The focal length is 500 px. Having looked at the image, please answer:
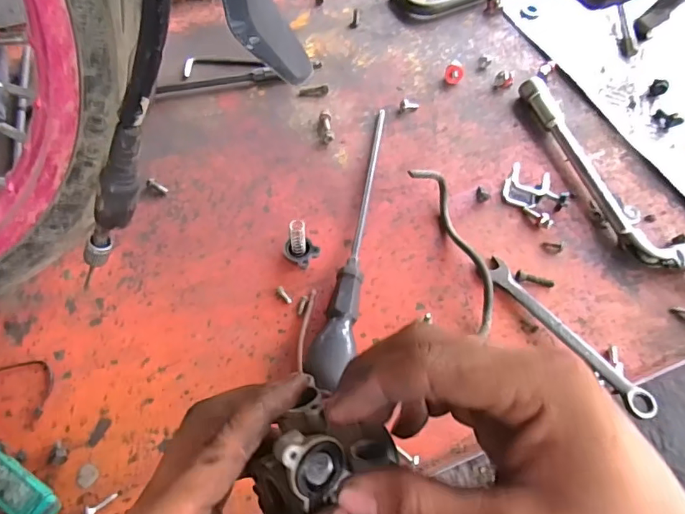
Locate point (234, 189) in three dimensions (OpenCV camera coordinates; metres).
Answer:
(-0.101, -0.063, 0.458)

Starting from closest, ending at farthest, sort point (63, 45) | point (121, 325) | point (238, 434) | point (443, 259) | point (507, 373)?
point (507, 373) < point (238, 434) < point (63, 45) < point (121, 325) < point (443, 259)

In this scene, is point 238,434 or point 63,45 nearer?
point 238,434

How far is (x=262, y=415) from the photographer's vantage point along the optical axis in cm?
20.5

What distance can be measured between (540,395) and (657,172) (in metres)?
0.430

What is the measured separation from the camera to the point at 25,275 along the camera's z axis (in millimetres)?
345

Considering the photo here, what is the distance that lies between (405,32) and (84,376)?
0.499 meters

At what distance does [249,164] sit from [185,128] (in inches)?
3.34

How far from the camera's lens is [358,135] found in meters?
0.504

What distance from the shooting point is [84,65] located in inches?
9.41

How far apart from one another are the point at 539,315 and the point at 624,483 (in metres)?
0.262

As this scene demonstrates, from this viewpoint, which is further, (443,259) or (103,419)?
(443,259)

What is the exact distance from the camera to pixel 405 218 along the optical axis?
0.458 meters

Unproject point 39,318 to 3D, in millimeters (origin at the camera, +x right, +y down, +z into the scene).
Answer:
(-243, 49, 382)

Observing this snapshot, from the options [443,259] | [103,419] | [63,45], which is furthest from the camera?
[443,259]

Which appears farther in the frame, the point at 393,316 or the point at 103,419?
the point at 393,316

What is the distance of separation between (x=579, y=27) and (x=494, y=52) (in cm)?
11.4

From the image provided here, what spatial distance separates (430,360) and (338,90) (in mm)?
417

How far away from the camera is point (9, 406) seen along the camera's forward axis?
0.348 meters

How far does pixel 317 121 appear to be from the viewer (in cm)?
51.2

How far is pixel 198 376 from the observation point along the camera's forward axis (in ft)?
1.216

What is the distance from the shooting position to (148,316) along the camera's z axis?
390mm

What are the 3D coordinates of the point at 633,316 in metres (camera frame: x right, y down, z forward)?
(0.233, 0.048, 0.423)
